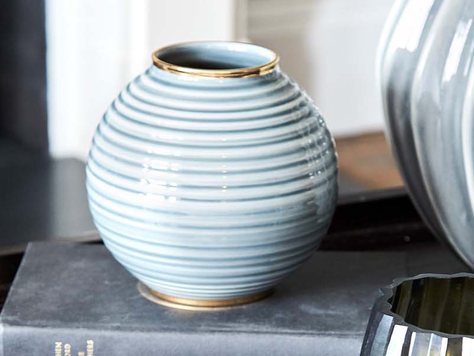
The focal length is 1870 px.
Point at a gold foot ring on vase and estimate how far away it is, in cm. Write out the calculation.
Location: (194, 302)
Edge pixels: (142, 296), (267, 296)
Apparent span = 267 − 142 = 125 px
Real span ≈ 7.9 cm
Depth = focal length × real span / apparent span = 1870 × 7.9 / 125 = 118.2 cm
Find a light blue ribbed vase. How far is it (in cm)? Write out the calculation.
Location: (211, 176)
Edge pixels: (194, 306), (231, 44)
Apparent span = √((231 − 194)² + (306 − 44)²) = 265 px
Real span ≈ 16.1 cm
Depth = focal length × real span / apparent span = 1870 × 16.1 / 265 = 113.6 cm
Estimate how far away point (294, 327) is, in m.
1.143
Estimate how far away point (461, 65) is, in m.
1.200
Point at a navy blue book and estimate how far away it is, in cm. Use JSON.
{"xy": [201, 344], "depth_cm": 113.4}
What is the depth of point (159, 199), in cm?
113.0
